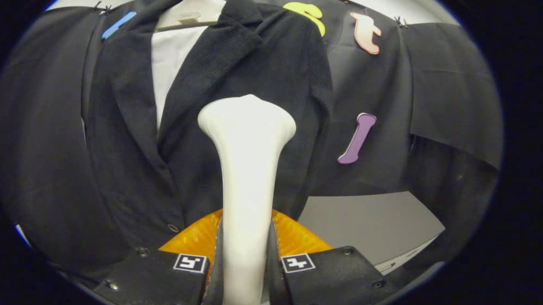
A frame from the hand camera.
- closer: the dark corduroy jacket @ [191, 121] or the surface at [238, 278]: surface at [238, 278]
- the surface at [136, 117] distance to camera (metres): 0.17
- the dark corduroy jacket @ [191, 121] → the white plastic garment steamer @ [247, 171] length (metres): 0.12
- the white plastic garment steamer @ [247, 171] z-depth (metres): 0.12
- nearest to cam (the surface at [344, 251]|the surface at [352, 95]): surface at [344, 251]
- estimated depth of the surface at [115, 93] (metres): 0.15
